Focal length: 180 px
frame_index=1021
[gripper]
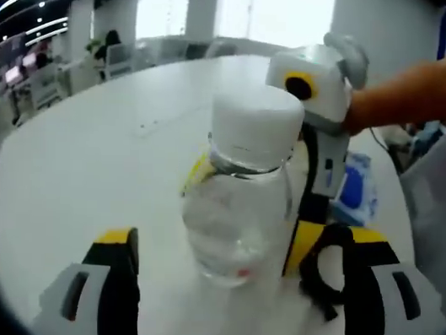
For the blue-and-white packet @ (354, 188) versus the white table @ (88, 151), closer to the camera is the blue-and-white packet.
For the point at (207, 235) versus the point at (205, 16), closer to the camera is the point at (207, 235).
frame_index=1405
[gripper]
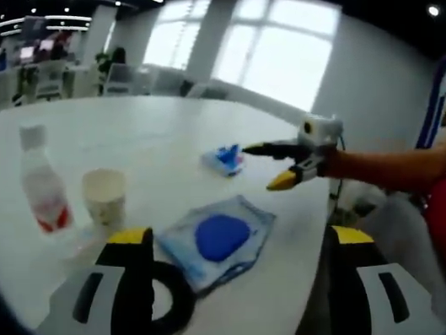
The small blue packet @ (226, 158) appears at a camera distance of 0.517m.
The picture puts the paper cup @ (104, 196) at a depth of 0.184m.
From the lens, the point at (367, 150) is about 1.799m away.
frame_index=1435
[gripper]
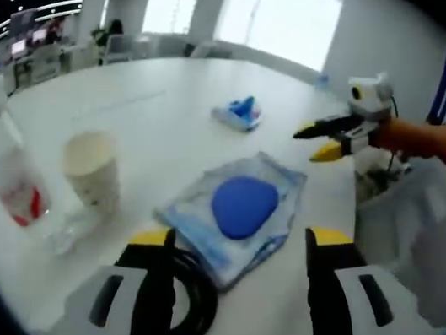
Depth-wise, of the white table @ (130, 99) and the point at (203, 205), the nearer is the point at (203, 205).
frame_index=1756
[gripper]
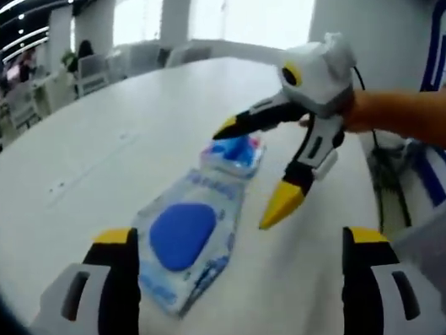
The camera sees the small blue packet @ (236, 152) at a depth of 0.349m.
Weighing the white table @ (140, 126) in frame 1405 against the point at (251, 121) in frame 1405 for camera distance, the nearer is the white table @ (140, 126) in frame 1405.
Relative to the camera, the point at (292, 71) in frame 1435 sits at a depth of 2.051m.
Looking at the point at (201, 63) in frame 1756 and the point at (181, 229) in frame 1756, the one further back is the point at (201, 63) in frame 1756.
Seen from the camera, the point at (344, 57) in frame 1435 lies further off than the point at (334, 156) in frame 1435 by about 1.308m.
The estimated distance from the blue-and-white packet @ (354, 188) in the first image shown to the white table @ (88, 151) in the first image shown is 0.506m.
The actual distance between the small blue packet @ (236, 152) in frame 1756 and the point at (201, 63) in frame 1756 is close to 1.217m.
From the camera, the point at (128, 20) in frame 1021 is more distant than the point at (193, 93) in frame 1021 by 2.274m.
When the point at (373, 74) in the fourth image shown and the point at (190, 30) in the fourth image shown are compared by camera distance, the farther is the point at (190, 30) in the fourth image shown.
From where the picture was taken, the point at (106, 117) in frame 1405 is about 0.585m away.
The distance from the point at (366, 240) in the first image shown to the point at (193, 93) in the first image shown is 0.580m.
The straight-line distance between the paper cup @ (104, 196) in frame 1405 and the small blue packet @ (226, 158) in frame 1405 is 0.373m.
